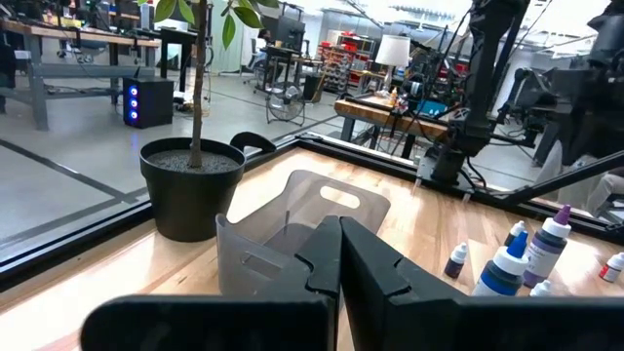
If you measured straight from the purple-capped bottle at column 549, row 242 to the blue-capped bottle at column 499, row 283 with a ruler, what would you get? About 6.4 inches
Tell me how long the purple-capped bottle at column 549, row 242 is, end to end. About 4.9 inches
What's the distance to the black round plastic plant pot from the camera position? About 13.5 inches
